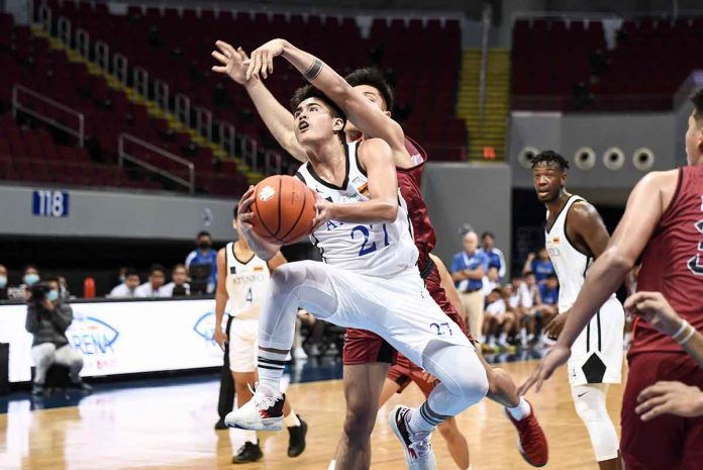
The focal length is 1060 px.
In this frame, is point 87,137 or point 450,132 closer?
point 87,137

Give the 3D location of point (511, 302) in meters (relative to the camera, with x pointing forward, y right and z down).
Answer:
(20.05, 3.02, 1.27)

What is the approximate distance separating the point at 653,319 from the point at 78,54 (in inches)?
851

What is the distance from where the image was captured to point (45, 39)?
2264cm

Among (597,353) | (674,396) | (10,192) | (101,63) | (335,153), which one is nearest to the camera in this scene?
(674,396)

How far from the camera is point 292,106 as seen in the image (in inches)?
210

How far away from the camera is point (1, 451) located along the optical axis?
820 centimetres

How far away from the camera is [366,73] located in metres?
5.73

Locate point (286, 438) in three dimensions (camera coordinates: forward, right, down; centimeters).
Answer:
(925, -57, 176)

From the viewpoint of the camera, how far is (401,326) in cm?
488

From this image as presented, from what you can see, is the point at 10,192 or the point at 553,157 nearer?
the point at 553,157

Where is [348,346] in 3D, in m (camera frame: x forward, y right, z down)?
(5.53, -0.01, 0.58)

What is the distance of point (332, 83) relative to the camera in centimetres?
501

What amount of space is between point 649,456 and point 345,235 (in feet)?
6.51

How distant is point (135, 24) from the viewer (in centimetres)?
2559

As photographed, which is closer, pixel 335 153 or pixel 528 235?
pixel 335 153

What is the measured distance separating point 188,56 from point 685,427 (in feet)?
75.7

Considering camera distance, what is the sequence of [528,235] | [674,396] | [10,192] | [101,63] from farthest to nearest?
1. [528,235]
2. [101,63]
3. [10,192]
4. [674,396]

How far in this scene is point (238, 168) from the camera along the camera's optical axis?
70.6 ft

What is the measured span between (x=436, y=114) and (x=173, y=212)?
315 inches

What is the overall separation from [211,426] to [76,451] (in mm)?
1723

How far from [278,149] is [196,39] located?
5634 millimetres

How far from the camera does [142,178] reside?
18875mm
